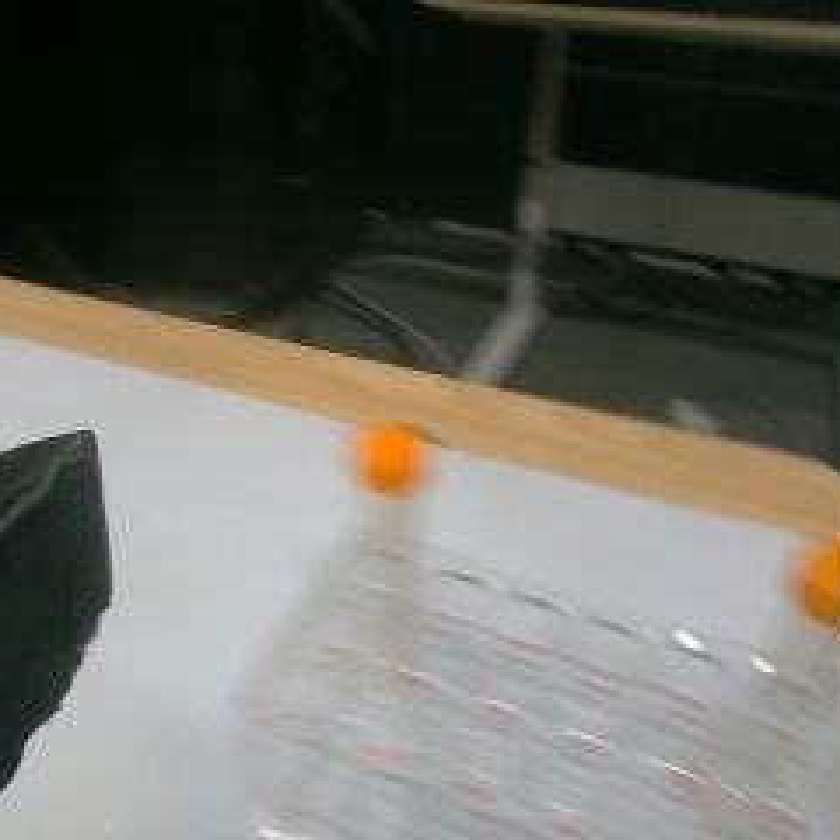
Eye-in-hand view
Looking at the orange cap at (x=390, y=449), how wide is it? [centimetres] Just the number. 1.9
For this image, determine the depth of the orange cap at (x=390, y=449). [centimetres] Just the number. 21.5
